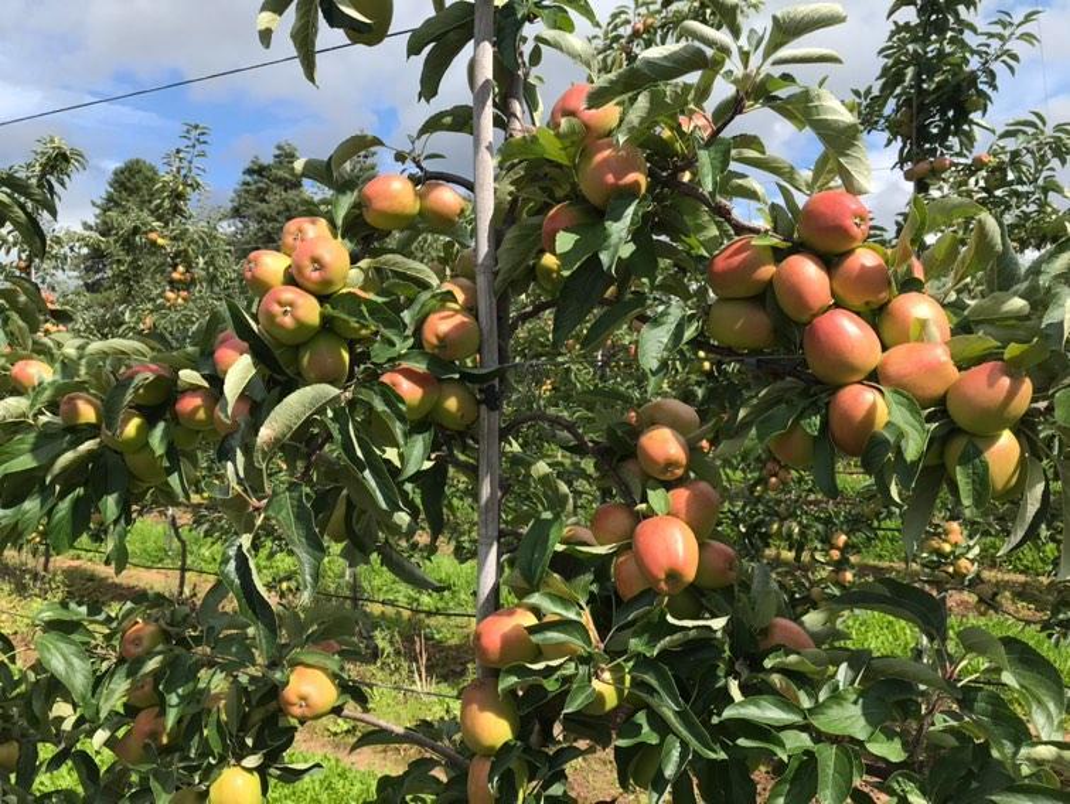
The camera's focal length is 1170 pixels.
Need depth of the green leaf at (249, 592) from the camera.

roughly 111.5 cm

Guess how far the apple cluster at (862, 340) is from the lens.

roughly 101.5 cm

dist the tree branch at (579, 443) to the green leaf at (249, 592)?

roughly 37.0 cm

Camera-wise, the apple at (919, 371) or the tree branch at (579, 443), which is closer?

the apple

how far away is the apple cluster at (862, 340) from the apple at (919, 371)

roughly 5.4 cm

Find out if the spot at pixel (1016, 657) is farther than 83 cm from the camera

yes

farther from camera: the spot at pixel (842, 425) than the spot at pixel (450, 394)?

no

